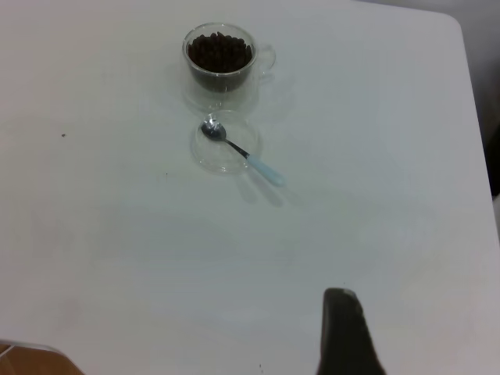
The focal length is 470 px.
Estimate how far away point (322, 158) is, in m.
0.569
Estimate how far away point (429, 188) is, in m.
0.555
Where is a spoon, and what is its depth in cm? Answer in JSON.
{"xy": [212, 128], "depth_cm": 57.8}
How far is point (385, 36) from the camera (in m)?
0.689
